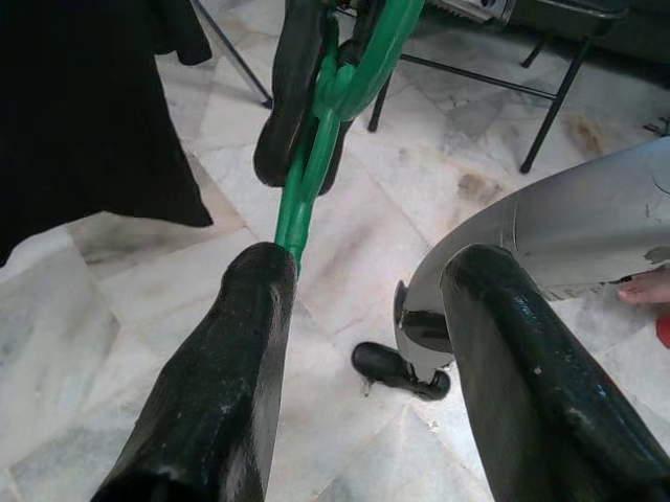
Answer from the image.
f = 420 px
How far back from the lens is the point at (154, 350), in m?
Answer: Roughly 0.771 m from the viewpoint.
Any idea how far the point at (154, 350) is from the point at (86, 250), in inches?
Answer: It's about 10.4 in.
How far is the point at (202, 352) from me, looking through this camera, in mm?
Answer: Roughly 62 mm.
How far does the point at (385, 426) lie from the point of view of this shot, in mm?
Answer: About 738 mm from the camera.
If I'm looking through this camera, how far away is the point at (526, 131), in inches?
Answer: It's roughly 42.6 in from the lens.
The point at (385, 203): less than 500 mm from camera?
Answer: No
